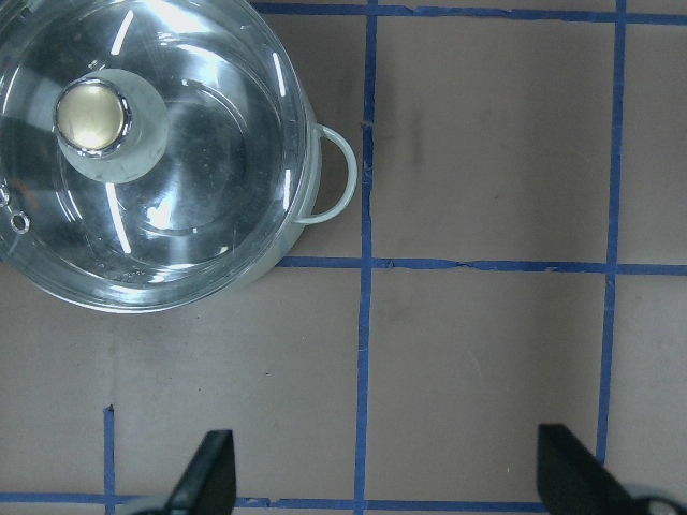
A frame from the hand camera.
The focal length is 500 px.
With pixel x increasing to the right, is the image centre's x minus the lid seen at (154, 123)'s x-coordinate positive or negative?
Positive.
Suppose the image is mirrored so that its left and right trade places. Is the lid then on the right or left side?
Right.
